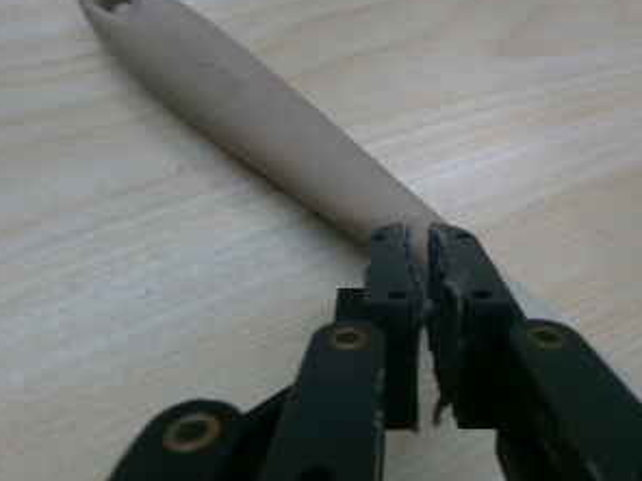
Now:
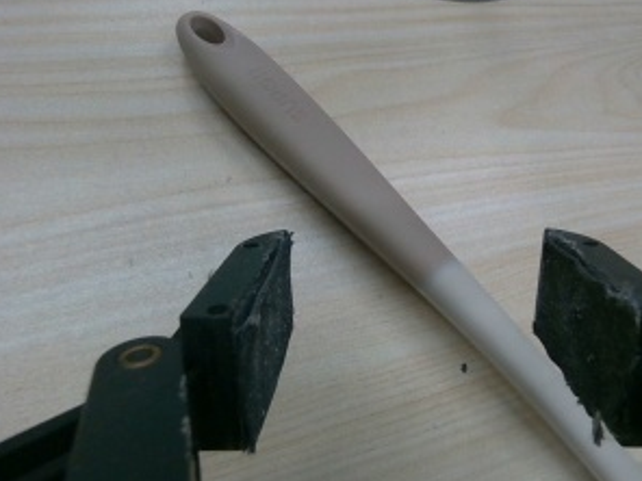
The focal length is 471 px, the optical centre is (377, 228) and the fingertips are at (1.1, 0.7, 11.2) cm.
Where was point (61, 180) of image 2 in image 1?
out of view
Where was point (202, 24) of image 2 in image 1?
out of view
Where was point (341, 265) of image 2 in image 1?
[323, 254]
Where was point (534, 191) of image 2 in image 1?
[550, 129]
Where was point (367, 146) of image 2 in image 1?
[342, 104]
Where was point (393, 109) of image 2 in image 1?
[369, 55]
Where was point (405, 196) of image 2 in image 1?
[393, 160]
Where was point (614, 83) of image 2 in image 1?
out of view
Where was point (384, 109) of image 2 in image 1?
[358, 57]
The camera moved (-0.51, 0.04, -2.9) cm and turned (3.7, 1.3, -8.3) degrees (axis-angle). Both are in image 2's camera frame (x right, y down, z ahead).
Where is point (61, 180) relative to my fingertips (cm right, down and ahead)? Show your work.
Same point in image 1: out of view, so can't triangulate
Depth by eye ≈ 14.4 cm
Right of the camera = (x - centre x) × depth / focal length = (61 - 377) × 14.4 / 471 = -9.7 cm
Down from the camera = (y - centre y) × depth / focal length = (180 - 228) × 14.4 / 471 = -1.5 cm
From the fingertips = (right, down, depth) - fingertips = (-9.7, -1.5, 14.4) - (1.1, 0.7, 11.2) = (-10.8, -2.2, 3.2) cm
Would the fingertips close on that exact spot? no
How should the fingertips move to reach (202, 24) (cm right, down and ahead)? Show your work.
Same point in image 1: out of view, so can't triangulate
Depth by eye ≈ 16.0 cm
Right of the camera = (x - centre x) × depth / focal length = (202 - 377) × 16.0 / 471 = -5.9 cm
Down from the camera = (y - centre y) × depth / focal length = (24 - 228) × 16.0 / 471 = -6.9 cm
From the fingertips = (right, down, depth) - fingertips = (-5.9, -6.9, 16.0) - (1.1, 0.7, 11.2) = (-7.0, -7.6, 4.8) cm
Would the fingertips close on that exact spot? no
